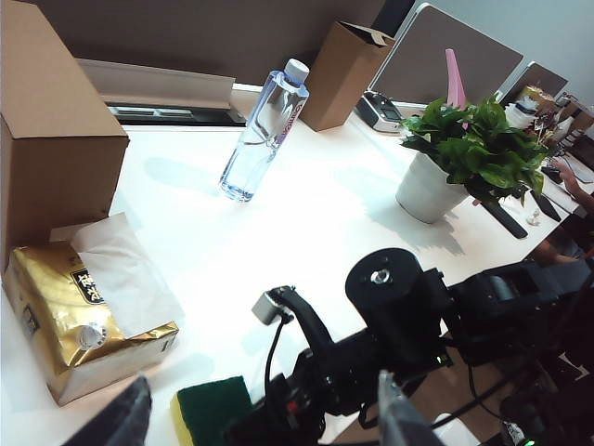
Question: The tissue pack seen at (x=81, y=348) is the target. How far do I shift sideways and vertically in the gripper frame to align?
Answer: Left: 17.3 cm and down: 17.4 cm

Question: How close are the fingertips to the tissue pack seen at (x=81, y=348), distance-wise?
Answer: 30.6 cm

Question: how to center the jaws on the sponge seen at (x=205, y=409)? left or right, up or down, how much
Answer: Left: 8.3 cm and down: 25.5 cm

